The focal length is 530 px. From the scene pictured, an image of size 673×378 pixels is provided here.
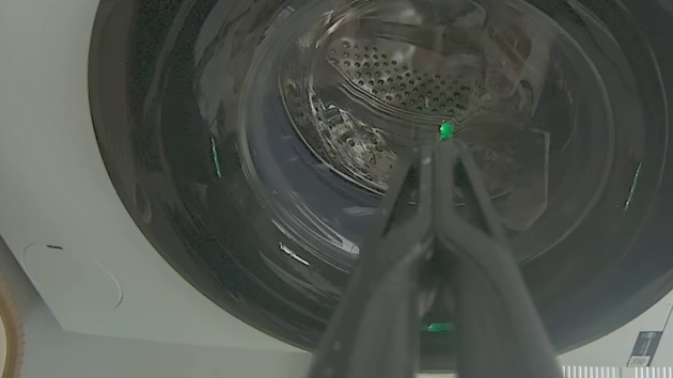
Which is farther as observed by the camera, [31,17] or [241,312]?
[241,312]

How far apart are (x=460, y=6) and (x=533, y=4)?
55mm

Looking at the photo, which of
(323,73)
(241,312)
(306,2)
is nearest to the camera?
(306,2)

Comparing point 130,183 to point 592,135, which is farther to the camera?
point 130,183

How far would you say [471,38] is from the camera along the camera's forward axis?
39.2 cm

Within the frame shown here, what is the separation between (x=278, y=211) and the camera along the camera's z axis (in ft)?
1.669

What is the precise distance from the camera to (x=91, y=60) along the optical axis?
1.378ft

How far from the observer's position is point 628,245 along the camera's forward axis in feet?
1.341

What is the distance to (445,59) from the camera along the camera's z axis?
0.420 m

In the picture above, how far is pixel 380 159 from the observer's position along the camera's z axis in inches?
19.90

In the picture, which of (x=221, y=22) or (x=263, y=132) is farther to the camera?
(x=263, y=132)

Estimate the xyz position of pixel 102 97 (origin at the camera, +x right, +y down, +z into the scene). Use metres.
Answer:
(-0.173, -0.070, 0.427)

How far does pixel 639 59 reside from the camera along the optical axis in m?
0.320

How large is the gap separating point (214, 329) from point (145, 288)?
0.277ft

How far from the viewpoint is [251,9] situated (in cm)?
36.9

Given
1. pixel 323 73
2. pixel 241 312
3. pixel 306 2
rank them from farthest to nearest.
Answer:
pixel 241 312 > pixel 323 73 > pixel 306 2

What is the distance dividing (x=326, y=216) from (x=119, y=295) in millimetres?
260

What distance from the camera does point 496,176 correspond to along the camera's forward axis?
18.43 inches

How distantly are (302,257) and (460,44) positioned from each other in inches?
9.99

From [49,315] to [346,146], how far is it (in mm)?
437

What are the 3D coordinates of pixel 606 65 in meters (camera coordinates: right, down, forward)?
(0.187, -0.085, 0.333)

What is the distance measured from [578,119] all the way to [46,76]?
0.439 m

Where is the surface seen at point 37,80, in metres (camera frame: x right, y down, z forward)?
(-0.246, -0.092, 0.482)
